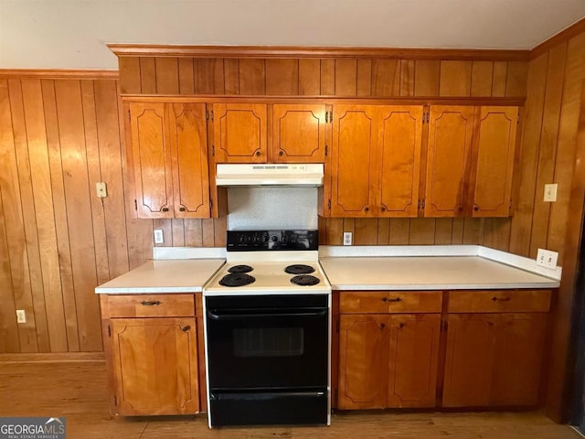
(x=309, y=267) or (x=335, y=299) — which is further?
(x=309, y=267)

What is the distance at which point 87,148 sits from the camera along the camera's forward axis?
2240 millimetres

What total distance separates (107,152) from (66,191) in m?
0.50

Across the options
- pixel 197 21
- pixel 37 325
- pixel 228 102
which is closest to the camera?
pixel 197 21

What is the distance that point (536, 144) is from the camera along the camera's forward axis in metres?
1.84

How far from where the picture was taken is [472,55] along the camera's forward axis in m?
1.90

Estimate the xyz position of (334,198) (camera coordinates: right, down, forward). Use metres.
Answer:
(0.31, -0.16, 1.96)

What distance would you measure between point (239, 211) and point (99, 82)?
1578 mm

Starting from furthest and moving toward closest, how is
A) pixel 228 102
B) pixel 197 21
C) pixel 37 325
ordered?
pixel 37 325, pixel 228 102, pixel 197 21

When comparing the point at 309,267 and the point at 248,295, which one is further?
the point at 309,267

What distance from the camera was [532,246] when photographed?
1.87m

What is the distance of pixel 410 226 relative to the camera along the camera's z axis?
229cm

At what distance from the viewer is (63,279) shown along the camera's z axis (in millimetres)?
2320

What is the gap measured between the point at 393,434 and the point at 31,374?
2919mm

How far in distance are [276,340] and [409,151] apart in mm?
1620

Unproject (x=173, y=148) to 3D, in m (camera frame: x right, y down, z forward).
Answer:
(-0.86, -0.51, 1.89)

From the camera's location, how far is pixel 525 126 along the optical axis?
1.92 metres

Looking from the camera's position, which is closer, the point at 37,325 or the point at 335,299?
the point at 335,299

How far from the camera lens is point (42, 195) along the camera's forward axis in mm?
2254

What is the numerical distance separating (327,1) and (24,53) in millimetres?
2221

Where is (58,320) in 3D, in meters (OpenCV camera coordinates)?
(-2.10, 0.91, 2.35)

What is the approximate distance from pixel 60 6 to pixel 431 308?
111 inches

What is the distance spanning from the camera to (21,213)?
226 cm
